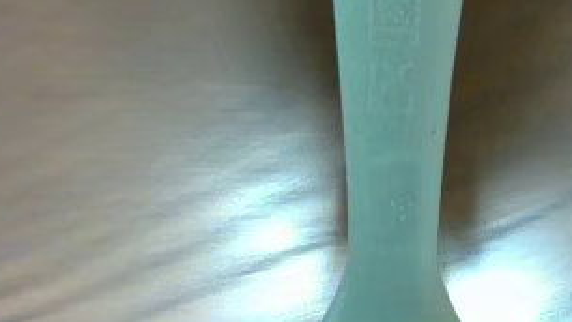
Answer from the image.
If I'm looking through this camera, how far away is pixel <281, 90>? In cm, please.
10.4 cm
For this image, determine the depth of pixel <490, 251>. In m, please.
0.106 m
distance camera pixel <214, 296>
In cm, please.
12.3 cm
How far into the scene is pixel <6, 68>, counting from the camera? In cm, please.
11.3 cm
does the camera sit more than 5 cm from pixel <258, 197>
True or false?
true
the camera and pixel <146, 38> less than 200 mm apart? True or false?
true
